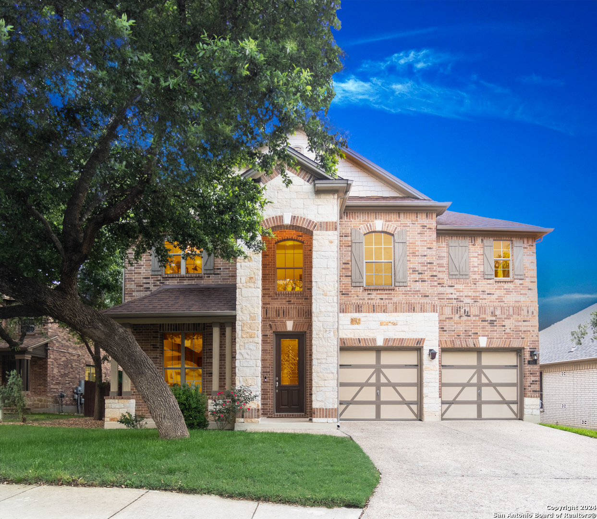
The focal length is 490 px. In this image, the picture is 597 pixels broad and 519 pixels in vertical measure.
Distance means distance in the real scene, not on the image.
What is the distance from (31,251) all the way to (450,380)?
1301cm

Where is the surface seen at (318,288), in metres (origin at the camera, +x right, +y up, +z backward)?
(0.55, -0.80, -13.88)

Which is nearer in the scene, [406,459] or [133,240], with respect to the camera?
[406,459]

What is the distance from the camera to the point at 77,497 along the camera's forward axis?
6.44 m

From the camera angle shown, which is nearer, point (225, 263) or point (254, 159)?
point (254, 159)

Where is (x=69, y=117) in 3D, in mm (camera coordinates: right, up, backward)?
(-4541, 2823, -9805)

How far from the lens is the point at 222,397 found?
1367cm

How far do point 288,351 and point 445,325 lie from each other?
5375mm

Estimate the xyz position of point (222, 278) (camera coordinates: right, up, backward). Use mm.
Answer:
(-2579, -641, -16703)

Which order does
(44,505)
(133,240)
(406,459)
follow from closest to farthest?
(44,505) → (406,459) → (133,240)

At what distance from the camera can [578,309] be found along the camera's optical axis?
4266 centimetres

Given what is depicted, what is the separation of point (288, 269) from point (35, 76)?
8.76 metres

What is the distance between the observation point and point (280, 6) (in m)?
8.95

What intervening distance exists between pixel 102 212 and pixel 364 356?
9400 millimetres

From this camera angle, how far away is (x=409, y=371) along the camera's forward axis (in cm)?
1612

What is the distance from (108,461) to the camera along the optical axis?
795 centimetres

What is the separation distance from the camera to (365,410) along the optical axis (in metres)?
16.0

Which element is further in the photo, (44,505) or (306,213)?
(306,213)

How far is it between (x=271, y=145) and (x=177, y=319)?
711 centimetres

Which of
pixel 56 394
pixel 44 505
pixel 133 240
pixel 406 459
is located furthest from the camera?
pixel 56 394

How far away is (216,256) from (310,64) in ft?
18.4

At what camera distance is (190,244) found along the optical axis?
40.0 feet

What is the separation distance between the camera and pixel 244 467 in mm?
7777
